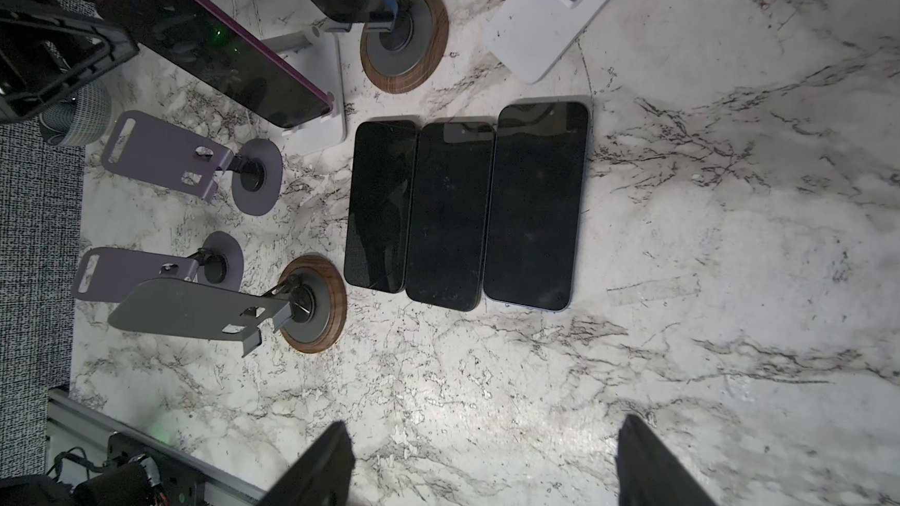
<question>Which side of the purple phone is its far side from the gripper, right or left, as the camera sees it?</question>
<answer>Left</answer>
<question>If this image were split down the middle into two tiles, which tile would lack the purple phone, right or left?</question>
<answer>Right</answer>
